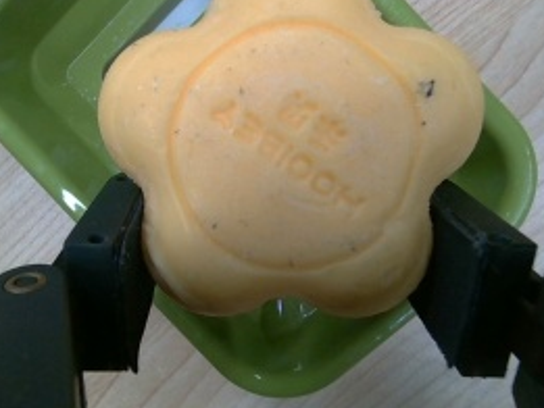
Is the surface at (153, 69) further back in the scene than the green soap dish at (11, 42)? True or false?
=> false
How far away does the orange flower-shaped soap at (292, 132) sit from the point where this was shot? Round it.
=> 6 centimetres
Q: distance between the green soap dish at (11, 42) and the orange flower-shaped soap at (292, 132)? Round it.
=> 9 centimetres
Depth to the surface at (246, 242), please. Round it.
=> 7 centimetres
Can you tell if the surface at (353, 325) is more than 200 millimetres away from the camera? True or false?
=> false
